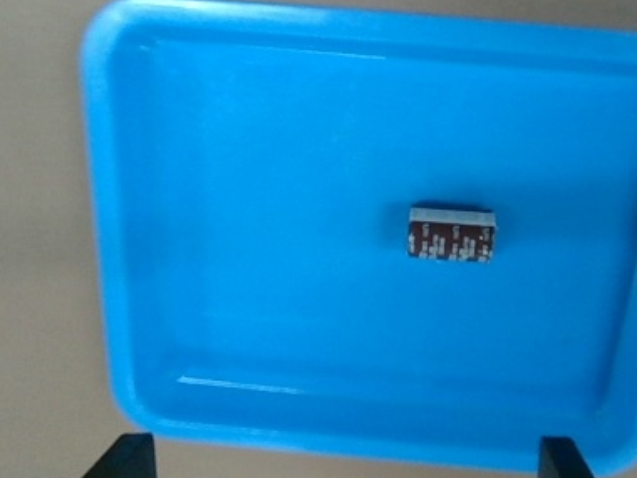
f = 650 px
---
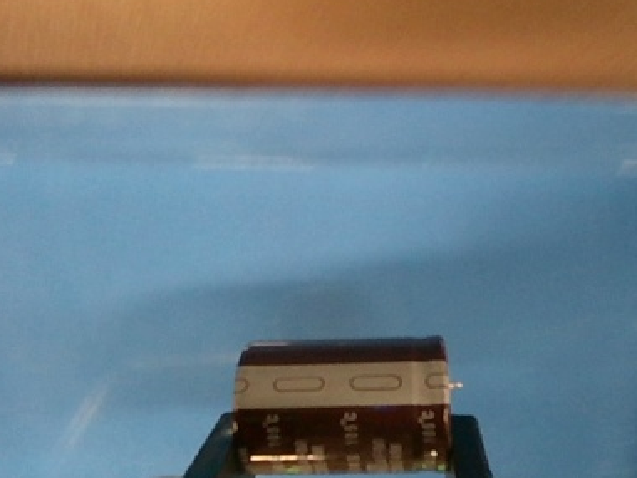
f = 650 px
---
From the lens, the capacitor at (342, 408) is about 141 mm away.
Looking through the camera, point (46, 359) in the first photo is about 443 mm away.
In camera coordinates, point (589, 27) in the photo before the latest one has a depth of 324 mm.
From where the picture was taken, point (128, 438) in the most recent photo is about 225 mm away.
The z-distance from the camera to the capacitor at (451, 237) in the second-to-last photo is 342 mm.
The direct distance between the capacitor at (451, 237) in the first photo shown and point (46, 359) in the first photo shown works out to 279 mm.
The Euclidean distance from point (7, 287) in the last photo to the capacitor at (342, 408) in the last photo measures 120 mm.
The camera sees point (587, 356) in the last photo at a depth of 199 mm.
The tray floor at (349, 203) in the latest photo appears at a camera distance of 187 mm.
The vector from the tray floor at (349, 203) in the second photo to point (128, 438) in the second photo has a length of 112 mm.
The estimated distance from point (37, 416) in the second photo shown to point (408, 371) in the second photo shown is 141 mm.
